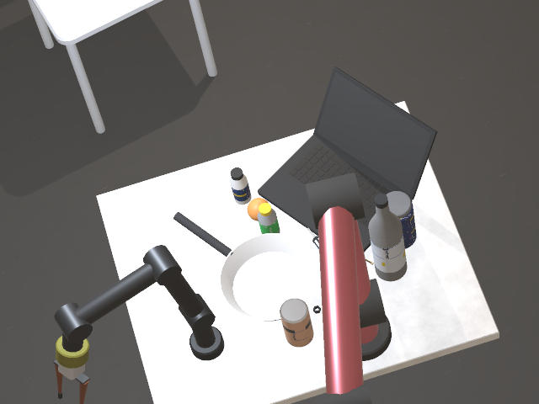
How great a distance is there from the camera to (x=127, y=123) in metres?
5.61

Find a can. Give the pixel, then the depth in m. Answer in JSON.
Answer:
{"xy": [296, 322], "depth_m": 4.269}

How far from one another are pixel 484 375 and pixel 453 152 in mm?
726

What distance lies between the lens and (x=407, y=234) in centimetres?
442.1

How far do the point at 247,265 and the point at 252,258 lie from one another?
0.02 meters

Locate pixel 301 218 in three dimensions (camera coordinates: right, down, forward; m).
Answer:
(0.076, 0.040, 4.547)

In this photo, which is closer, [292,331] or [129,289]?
[129,289]

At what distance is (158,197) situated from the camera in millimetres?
4649

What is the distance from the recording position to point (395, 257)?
4347 millimetres

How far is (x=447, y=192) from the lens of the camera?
17.500ft

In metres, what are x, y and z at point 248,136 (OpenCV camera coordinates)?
(-0.061, -0.192, 5.529)

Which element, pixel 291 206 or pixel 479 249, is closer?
pixel 291 206

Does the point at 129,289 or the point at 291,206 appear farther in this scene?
the point at 291,206

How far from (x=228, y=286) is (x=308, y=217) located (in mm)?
265

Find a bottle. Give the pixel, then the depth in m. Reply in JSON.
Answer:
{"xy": [240, 186], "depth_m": 4.539}

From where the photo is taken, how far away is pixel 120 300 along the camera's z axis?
404.4cm

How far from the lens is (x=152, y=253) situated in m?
4.04

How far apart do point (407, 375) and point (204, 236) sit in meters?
0.84

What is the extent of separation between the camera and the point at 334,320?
12.846ft
